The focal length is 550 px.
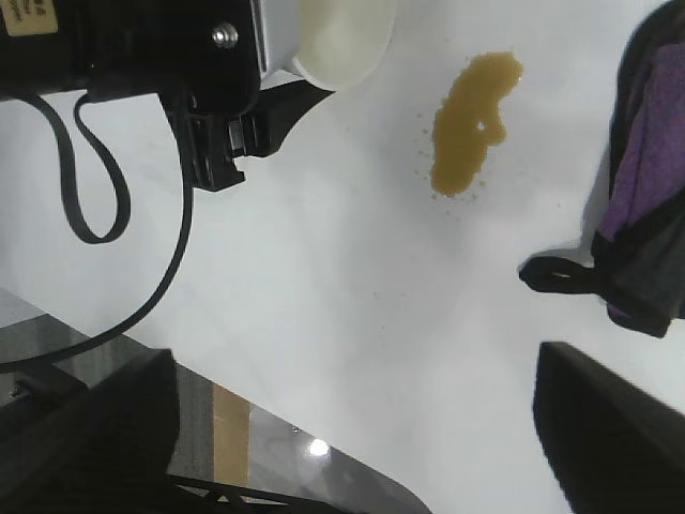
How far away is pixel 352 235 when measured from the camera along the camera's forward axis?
34.0 centimetres

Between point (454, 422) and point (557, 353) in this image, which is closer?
point (557, 353)

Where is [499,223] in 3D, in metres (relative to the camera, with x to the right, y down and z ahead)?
(0.081, -0.011, 0.291)

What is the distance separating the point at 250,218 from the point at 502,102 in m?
0.186

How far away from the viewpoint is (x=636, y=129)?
0.229 metres

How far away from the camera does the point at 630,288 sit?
9.33 inches

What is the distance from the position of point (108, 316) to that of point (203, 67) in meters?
0.371

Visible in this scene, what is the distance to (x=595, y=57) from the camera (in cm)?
25.3

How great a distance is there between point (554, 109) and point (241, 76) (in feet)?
0.532

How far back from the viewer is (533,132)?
27.3 cm

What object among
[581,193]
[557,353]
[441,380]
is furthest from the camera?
[441,380]

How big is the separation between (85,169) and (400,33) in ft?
0.990

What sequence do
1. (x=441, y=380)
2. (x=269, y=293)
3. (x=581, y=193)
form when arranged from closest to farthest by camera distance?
(x=581, y=193) → (x=441, y=380) → (x=269, y=293)

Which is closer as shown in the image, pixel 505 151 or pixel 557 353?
pixel 557 353

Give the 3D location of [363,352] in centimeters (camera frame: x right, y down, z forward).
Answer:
(1.1, 7.0, 35.4)

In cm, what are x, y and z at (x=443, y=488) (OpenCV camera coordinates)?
(6.0, 15.1, 34.2)

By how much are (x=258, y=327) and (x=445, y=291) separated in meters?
0.149

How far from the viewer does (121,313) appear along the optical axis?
477 millimetres

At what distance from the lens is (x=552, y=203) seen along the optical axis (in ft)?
0.902

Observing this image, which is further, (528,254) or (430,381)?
(430,381)

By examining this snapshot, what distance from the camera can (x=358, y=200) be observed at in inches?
13.13

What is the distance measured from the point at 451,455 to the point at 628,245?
17.1cm

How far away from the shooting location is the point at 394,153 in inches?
12.39
